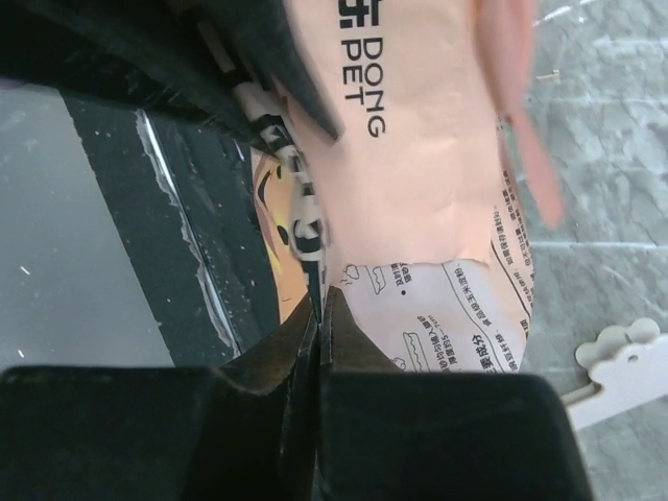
the spot at (357, 187) depth estimate: 0.144m
the spot at (324, 26) depth estimate: 0.123m
the spot at (537, 360) depth estimate: 0.246m
the spot at (119, 17) depth estimate: 0.066m
the spot at (475, 440) depth estimate: 0.030m
the spot at (354, 242) depth estimate: 0.150m
the spot at (616, 265) distance to camera: 0.228m
estimated 3D distance, the spot at (537, 360) to the spot at (616, 265): 0.071m
